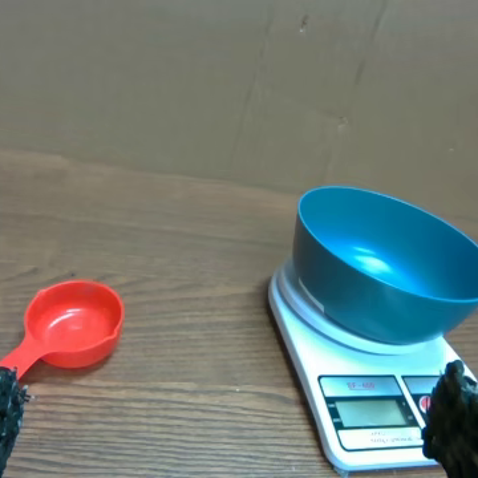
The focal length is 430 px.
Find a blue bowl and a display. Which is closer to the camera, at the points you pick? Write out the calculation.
Blue bowl: at (397, 254), depth ≈ 42.7 cm
Display: at (361, 412), depth ≈ 29.6 cm
Compare the depths: 29.6 < 42.7
Answer: display
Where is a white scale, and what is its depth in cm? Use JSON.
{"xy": [368, 379], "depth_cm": 32.0}
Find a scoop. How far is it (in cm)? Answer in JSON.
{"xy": [76, 310], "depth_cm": 31.6}
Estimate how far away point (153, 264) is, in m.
0.415
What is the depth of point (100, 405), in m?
0.274
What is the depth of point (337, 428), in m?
0.283
